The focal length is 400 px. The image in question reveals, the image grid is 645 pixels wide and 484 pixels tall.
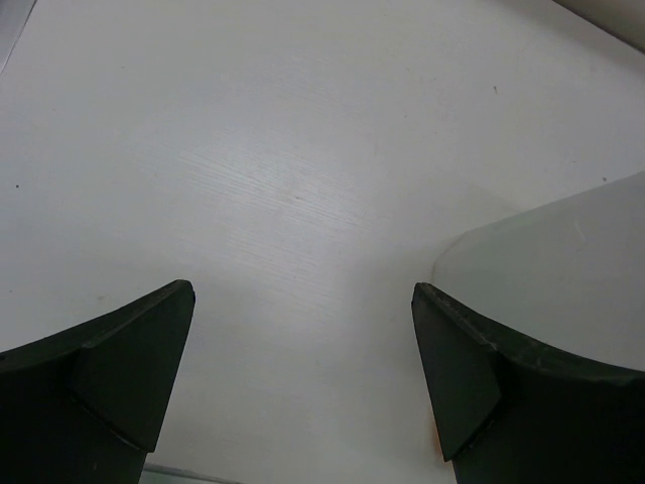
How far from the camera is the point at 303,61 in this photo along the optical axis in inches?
17.45

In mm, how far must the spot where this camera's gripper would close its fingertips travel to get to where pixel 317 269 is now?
282

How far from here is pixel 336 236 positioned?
1.439 feet

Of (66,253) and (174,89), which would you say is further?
(174,89)

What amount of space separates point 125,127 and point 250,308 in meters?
0.221

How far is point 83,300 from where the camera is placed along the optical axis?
1.223 ft

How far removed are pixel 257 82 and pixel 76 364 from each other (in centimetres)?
40.4

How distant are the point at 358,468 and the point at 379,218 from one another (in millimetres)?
274

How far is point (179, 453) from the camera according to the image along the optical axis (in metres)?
0.383

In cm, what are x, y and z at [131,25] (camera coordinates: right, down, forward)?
(-18.7, -22.4, 39.9)

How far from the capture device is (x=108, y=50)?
393 millimetres

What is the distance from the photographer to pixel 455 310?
112mm

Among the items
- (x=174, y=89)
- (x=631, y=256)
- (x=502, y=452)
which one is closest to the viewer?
(x=502, y=452)

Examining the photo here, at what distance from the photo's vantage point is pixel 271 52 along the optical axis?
435mm

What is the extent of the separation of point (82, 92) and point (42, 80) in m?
0.035

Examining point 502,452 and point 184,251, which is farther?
point 184,251

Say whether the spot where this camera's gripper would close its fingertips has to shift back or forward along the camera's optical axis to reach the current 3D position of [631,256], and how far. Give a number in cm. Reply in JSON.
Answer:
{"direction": "forward", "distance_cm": 7.0}

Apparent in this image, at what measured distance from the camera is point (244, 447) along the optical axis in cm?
39.8

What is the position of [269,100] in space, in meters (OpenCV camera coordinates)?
(-0.049, -0.159, 0.432)

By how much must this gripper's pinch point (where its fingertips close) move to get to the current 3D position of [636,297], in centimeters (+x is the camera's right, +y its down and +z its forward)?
(18.0, 1.2, 6.3)

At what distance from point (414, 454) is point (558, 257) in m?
0.287

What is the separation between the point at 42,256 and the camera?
36.8cm

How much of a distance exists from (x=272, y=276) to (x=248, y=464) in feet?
0.627

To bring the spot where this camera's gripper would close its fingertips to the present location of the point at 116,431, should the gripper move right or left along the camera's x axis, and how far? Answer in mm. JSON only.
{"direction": "left", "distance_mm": 44}

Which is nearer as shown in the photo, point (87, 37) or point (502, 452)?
point (502, 452)

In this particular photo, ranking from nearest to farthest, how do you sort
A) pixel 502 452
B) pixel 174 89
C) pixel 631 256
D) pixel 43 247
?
pixel 502 452
pixel 631 256
pixel 43 247
pixel 174 89

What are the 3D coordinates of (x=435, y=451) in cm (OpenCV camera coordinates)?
(13.8, 23.4, 44.7)
